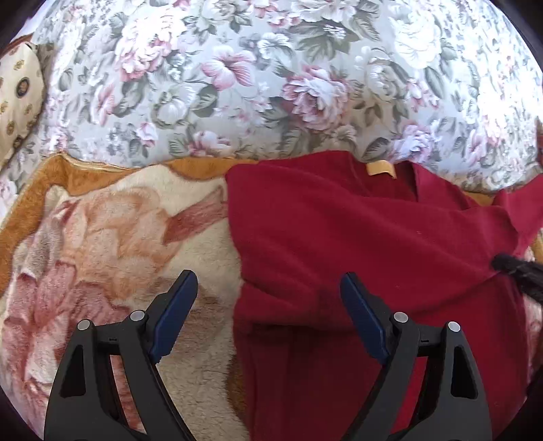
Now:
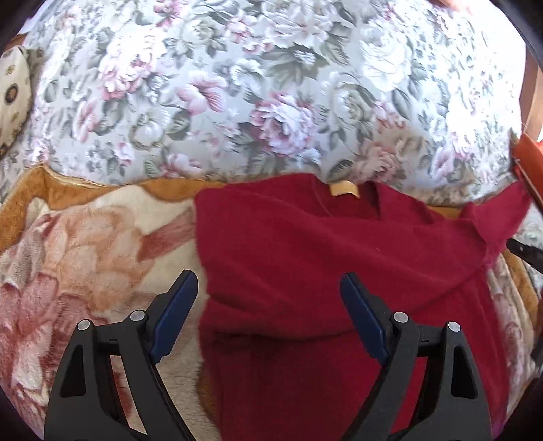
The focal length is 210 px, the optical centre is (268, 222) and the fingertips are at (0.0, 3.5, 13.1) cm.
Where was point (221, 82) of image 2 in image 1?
[249, 56]
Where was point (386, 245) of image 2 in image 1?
[424, 228]
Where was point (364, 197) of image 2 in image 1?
[401, 178]
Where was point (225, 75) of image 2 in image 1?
[252, 49]
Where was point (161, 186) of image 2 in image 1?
[188, 165]
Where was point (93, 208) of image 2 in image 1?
[114, 191]
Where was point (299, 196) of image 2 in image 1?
[335, 174]
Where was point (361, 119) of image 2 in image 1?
[396, 96]
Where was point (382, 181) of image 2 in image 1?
[418, 162]
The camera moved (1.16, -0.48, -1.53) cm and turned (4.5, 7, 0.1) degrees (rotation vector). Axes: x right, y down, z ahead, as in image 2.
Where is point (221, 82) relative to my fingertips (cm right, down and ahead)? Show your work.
Same point in image 1: (249, 56)
Lens distortion: too large to triangulate
Depth by eye ≈ 21.5 cm
Right of the camera ≈ -5.9 cm
Down from the camera ≈ -17.4 cm
Offset = (right, down, depth) - fingertips = (-5.9, -17.4, 21.5) - (0.0, 3.5, 13.1) = (-5.9, -20.9, 8.4) cm
Is that point where the fingertips would close? no
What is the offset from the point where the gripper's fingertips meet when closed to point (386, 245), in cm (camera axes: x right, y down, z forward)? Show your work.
Same point in image 1: (424, 228)
Lens distortion: too large to triangulate
Depth by eye ≈ 19.5 cm
Right of the camera ≈ 12.4 cm
Down from the camera ≈ 2.4 cm
Offset = (right, down, depth) - fingertips = (12.4, 2.4, 19.5) - (0.0, 3.5, 13.1) = (12.4, -1.1, 6.4) cm
Is that point where the fingertips would close? no
